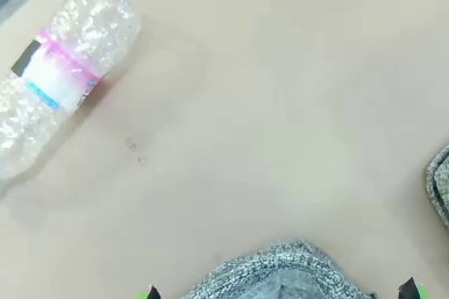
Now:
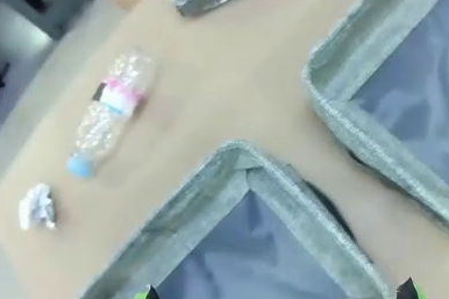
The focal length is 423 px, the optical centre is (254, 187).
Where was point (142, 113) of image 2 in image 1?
[96, 109]
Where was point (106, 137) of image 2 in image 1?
[24, 141]
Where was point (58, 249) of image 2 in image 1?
out of view
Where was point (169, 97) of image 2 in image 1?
[151, 91]
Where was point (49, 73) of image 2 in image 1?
[14, 10]
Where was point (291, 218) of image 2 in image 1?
out of view
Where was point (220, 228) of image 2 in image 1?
out of view
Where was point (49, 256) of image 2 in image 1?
out of view
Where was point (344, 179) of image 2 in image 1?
out of view
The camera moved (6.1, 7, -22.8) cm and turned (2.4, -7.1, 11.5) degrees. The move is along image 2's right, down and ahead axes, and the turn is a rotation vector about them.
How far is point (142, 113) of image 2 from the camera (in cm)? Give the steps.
In image 1: (96, 109)
Lens distortion: too large to triangulate
Estimated depth ≈ 51.3 cm
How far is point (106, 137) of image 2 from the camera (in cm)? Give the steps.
In image 1: (24, 141)
Lens distortion: too large to triangulate
Estimated depth ≈ 49.1 cm
